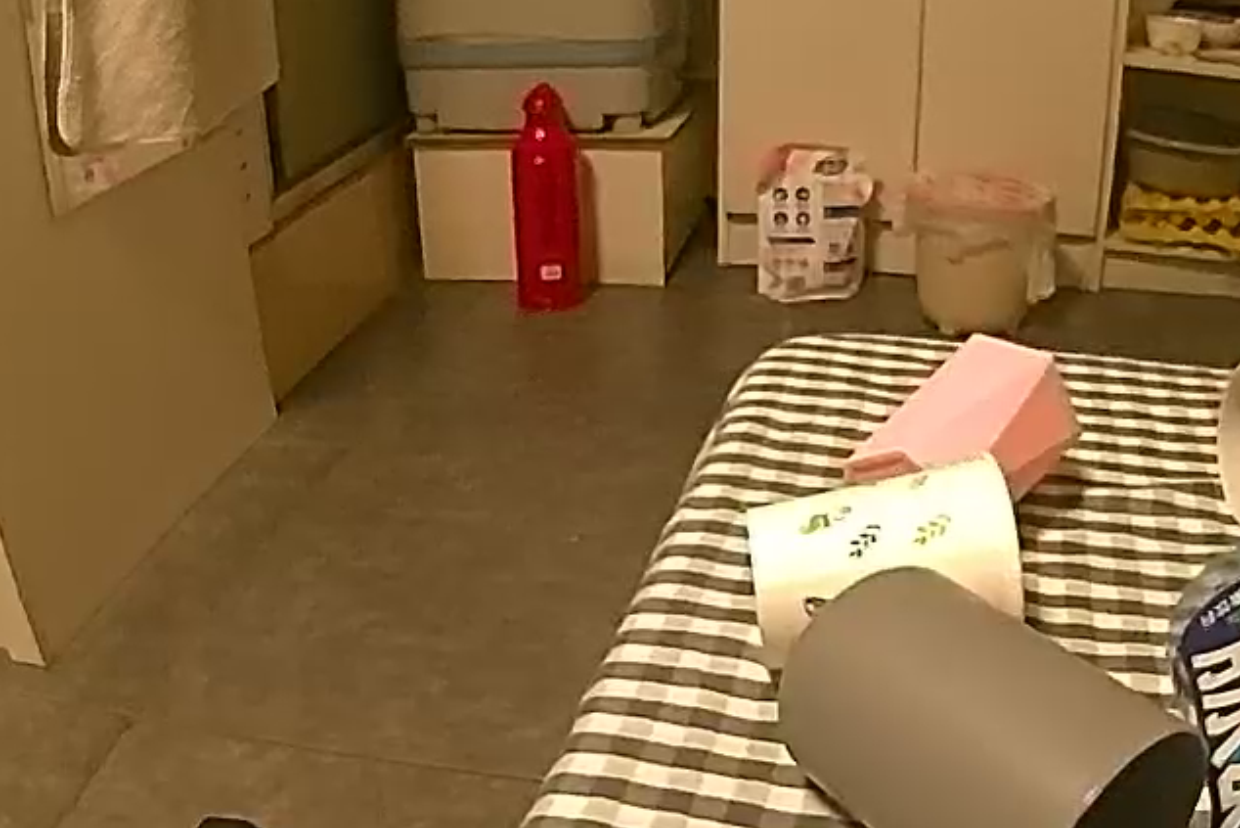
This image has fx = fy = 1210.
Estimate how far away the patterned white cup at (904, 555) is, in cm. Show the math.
Real size ≈ 8.2 cm
Edge pixels: (753, 592), (1017, 529)
Size in the image = √((1017 − 753)² + (592 − 529)²) = 271 px
Depth = focal length × real size / size in the image = 1210 × 8.2 / 271 = 36.6 cm
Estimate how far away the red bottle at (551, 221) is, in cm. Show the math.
Real size ≈ 38.8 cm
Edge pixels: (548, 84), (553, 309)
Size in the image = √((553 − 548)² + (309 − 84)²) = 225 px
Depth = focal length × real size / size in the image = 1210 × 38.8 / 225 = 208.7 cm
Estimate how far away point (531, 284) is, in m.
2.03
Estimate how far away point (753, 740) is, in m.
0.36
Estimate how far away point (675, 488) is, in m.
1.52
